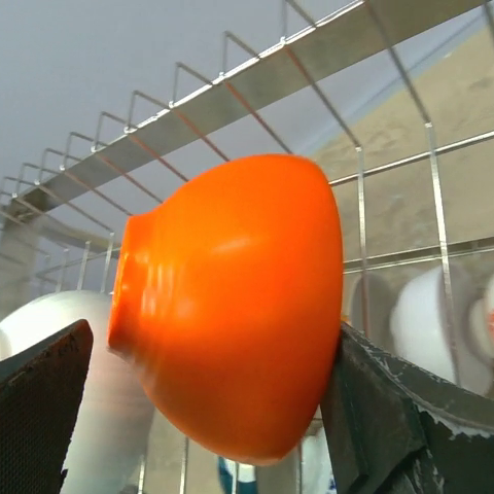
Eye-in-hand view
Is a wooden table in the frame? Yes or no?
no
